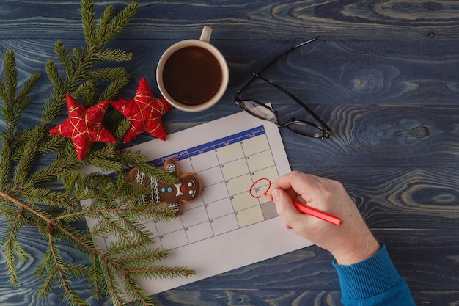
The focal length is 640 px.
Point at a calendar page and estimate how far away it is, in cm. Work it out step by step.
Position in the image: (222, 199)
Edges: (198, 279), (246, 114)
Span in pixels = √((246 − 198)² + (279 − 114)²) = 172 px
Actual span ≈ 24.8 cm
Distance = focal length × actual span / span in pixels = 640 × 24.8 / 172 = 92.3 cm
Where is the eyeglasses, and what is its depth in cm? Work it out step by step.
Position in the image: (273, 113)
Edges: (250, 79), (328, 137)
Span in pixels = √((328 − 250)² + (137 − 79)²) = 97 px
Actual span ≈ 13.8 cm
Distance = focal length × actual span / span in pixels = 640 × 13.8 / 97 = 91.1 cm
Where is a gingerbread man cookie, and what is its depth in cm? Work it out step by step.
Position in the image: (169, 190)
Edges: (129, 177), (199, 194)
Span in pixels = √((199 − 129)² + (194 − 177)²) = 72 px
Actual span ≈ 10.3 cm
Distance = focal length × actual span / span in pixels = 640 × 10.3 / 72 = 91.6 cm
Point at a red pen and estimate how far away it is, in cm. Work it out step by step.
Position in the image: (300, 206)
Edges: (251, 185), (342, 223)
Span in pixels = √((342 − 251)² + (223 − 185)²) = 99 px
Actual span ≈ 12.7 cm
Distance = focal length × actual span / span in pixels = 640 × 12.7 / 99 = 82.1 cm
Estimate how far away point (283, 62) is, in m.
0.917
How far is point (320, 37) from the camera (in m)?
0.915
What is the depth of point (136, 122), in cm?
87.7
